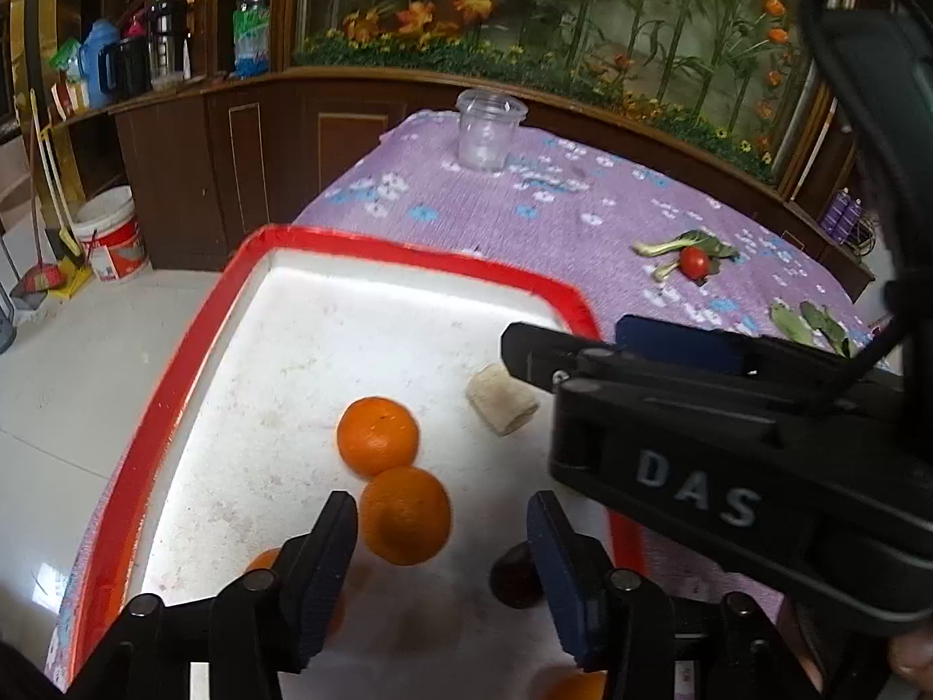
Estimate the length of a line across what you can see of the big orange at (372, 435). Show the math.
Real size: about 3.2 cm
Endpoints: (337, 447), (415, 421)
Size in pixels = sqrt((415 - 337)^2 + (447 - 421)^2) = 82 px
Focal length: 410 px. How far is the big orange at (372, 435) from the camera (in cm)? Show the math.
Distance = focal length * real size / size in pixels = 410 * 3.2 / 82 = 16.0 cm
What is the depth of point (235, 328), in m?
0.20
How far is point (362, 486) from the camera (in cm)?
16.9
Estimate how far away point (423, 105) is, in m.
1.02
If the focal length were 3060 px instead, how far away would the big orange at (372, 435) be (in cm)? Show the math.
Distance = focal length * real size / size in pixels = 3060 * 3.2 / 82 = 119.4 cm
